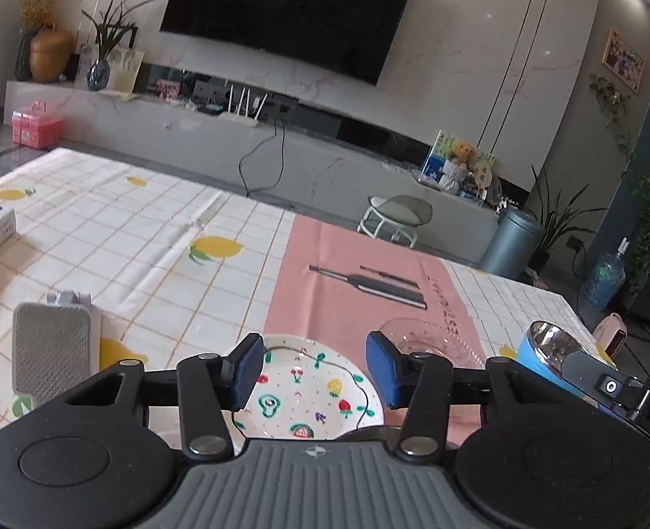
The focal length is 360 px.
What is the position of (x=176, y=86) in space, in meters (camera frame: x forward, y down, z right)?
(1.717, -0.986, -0.821)

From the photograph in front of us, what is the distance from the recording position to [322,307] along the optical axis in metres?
0.439

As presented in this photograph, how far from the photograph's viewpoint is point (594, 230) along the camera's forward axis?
2.102 meters

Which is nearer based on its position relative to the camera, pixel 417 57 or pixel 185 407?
pixel 185 407

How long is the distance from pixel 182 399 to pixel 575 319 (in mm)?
893

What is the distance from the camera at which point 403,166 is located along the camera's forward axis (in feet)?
6.238

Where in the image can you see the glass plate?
(434, 342)

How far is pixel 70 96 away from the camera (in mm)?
1465

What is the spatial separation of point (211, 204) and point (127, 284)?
26.0cm

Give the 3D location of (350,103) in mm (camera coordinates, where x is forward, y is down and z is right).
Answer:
(1788, -851, 137)

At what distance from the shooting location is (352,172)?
67.92 inches

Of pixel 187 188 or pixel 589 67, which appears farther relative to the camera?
pixel 589 67

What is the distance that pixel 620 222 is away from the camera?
79.42 inches

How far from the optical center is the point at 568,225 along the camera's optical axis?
1944 millimetres

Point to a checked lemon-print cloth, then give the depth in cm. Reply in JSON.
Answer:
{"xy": [121, 232], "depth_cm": 42.4}

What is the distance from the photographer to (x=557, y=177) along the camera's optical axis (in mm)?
1941

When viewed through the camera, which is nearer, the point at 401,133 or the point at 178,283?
the point at 178,283

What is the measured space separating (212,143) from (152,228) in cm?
135.1

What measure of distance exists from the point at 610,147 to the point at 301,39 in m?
2.125
